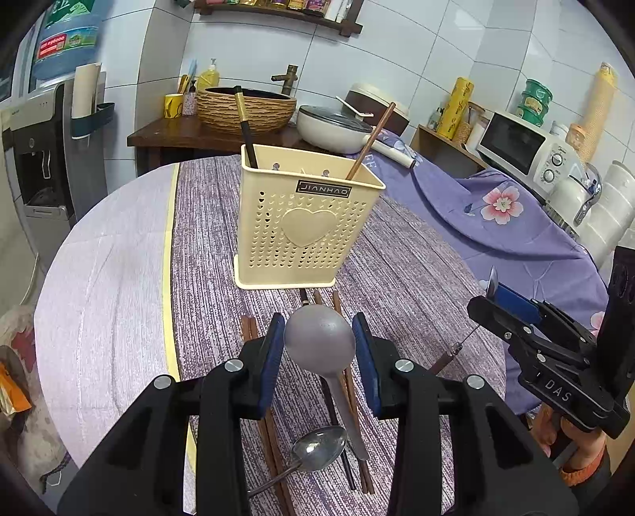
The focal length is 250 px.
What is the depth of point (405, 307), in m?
0.335
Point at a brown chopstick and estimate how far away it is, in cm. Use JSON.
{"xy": [336, 296], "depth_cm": 31.4}
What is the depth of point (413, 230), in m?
0.533
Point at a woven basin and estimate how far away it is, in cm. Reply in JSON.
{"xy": [270, 112], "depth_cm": 69.1}
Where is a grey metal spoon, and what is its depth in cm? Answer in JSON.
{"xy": [314, 452], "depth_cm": 16.1}
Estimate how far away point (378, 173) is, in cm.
80.7
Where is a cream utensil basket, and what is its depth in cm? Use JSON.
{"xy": [301, 217], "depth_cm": 23.3}
